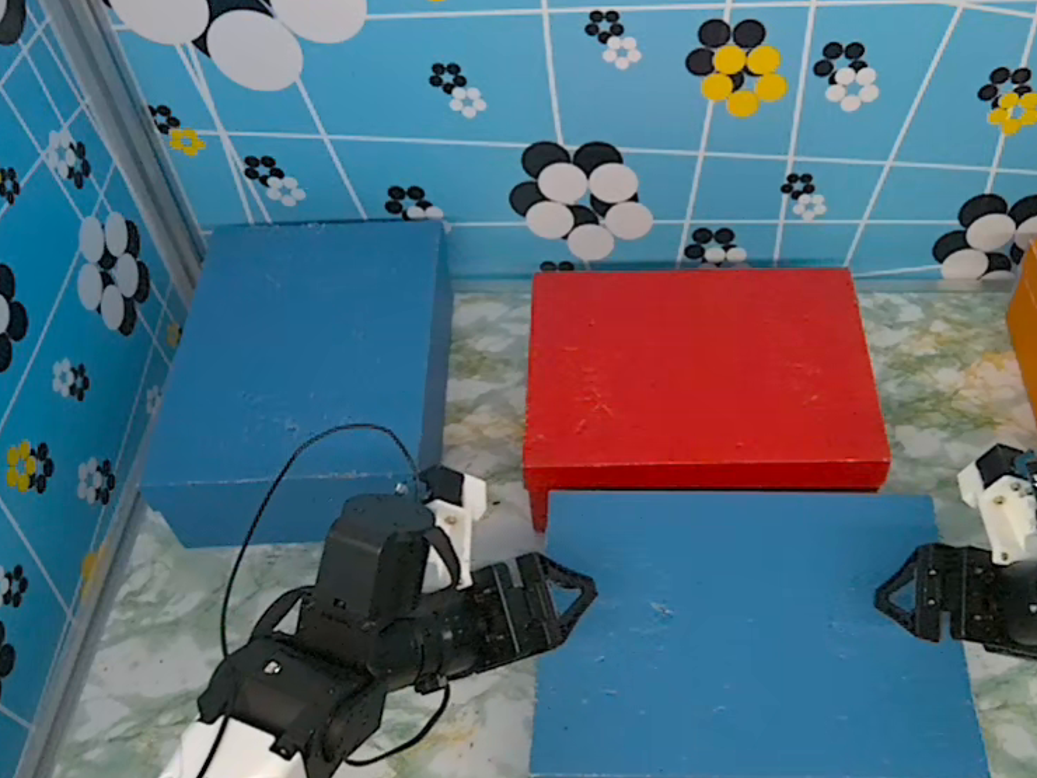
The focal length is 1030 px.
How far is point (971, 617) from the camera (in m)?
0.705
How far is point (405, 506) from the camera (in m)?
0.649
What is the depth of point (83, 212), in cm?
102.5
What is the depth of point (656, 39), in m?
1.026
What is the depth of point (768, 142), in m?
1.119
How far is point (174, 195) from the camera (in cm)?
114.7
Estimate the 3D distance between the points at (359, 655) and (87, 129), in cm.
70.7
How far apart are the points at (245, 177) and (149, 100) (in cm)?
12.4
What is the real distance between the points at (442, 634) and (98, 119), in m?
0.701
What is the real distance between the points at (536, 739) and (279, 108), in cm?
69.7
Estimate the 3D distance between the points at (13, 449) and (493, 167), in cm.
54.5
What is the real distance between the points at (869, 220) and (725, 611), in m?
0.566
